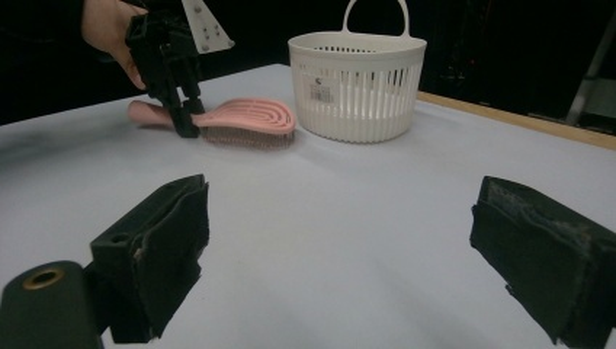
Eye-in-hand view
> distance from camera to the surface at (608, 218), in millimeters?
241
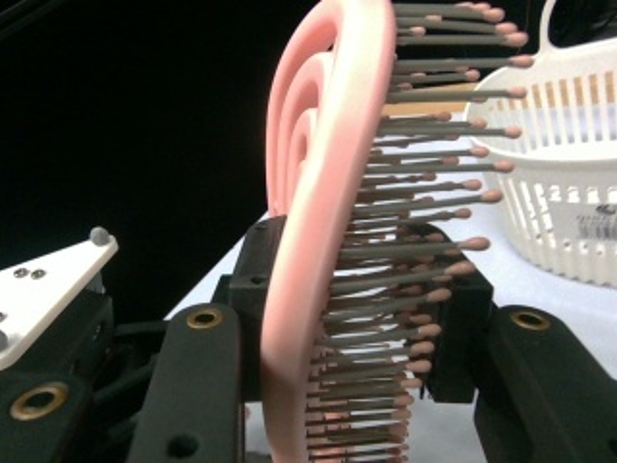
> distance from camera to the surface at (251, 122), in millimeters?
1199
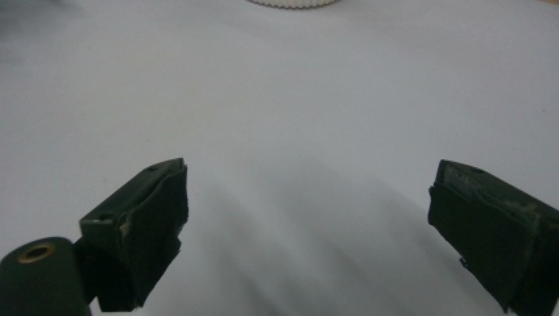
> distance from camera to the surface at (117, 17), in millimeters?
290
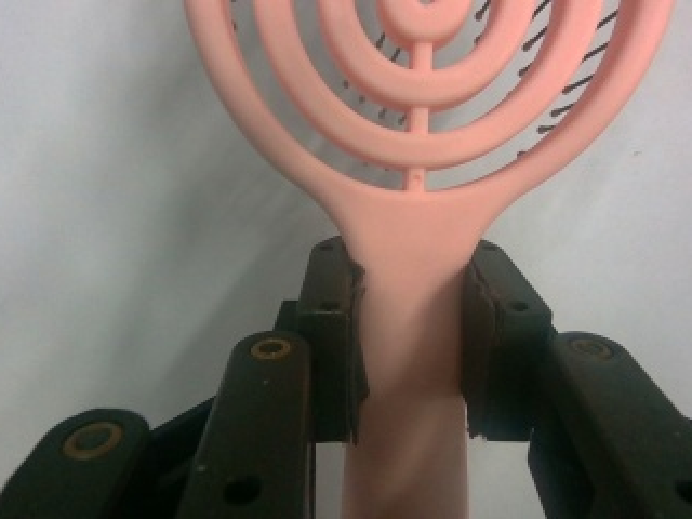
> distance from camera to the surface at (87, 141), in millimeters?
135
